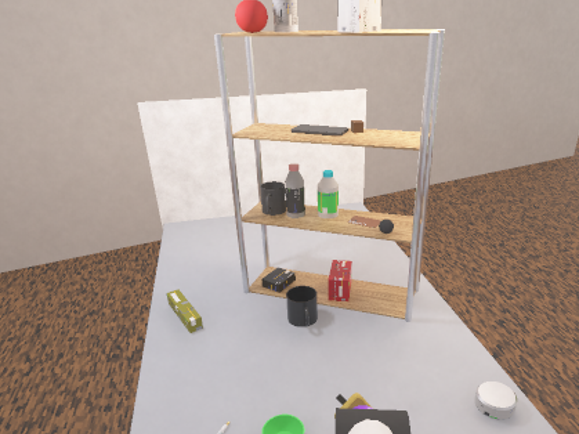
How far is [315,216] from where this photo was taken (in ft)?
4.371

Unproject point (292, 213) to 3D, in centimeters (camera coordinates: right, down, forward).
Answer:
(0.9, -0.7, 132.2)

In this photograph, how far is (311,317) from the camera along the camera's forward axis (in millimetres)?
1248

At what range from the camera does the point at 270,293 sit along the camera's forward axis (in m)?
1.407

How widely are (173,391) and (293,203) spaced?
1.923 ft

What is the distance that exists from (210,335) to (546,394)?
61.56 inches

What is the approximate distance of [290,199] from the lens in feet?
4.285

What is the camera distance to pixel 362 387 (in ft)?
3.376

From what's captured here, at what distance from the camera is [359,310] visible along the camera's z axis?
1.302 meters

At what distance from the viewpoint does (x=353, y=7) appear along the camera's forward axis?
40.77 inches

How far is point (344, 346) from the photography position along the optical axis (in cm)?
116.7

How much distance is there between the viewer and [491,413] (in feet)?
3.005

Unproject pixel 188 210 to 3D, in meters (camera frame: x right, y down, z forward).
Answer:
(-0.423, -0.021, 1.952)

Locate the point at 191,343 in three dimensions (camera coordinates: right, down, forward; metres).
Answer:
(-0.263, 0.342, 1.216)
